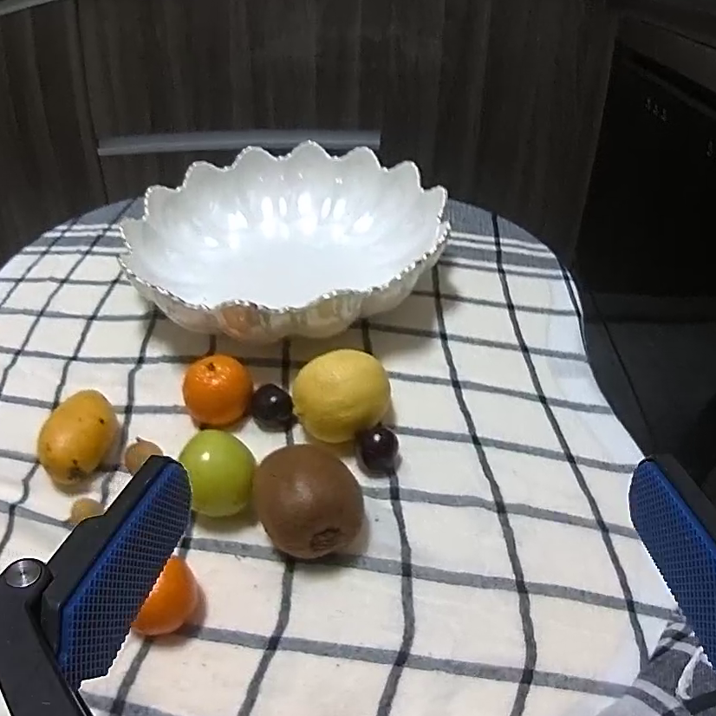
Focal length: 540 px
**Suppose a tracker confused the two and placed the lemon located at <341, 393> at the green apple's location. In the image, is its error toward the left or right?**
left

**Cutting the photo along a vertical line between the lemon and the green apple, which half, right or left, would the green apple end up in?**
left

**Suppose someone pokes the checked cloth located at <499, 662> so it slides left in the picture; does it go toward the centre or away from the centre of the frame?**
toward the centre

